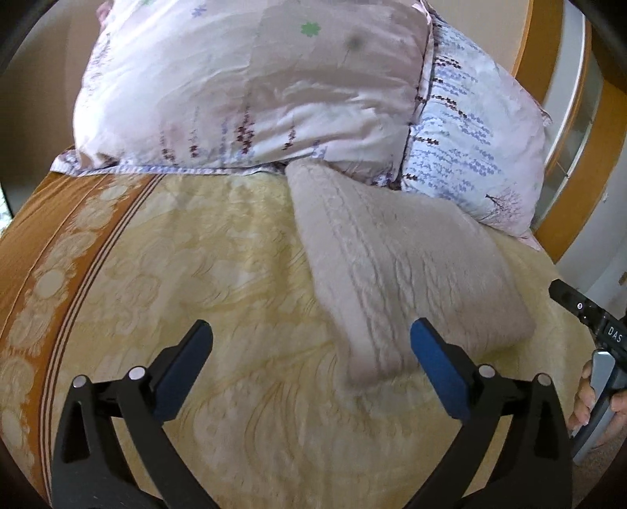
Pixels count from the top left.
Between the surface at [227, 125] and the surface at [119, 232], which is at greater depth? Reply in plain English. I think the surface at [227, 125].
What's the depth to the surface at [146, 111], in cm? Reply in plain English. 19.6 centimeters or so.
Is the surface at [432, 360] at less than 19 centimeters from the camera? Yep.
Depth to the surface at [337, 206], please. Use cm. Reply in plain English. The depth is 18.7 centimeters.
